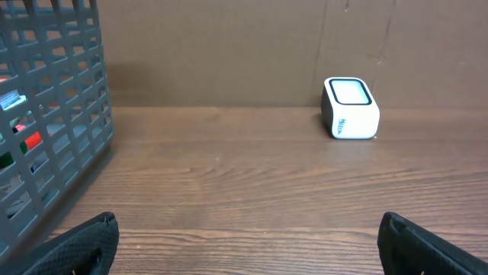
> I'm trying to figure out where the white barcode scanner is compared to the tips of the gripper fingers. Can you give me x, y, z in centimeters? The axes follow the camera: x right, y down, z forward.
(19.8, -9.2, 37.2)
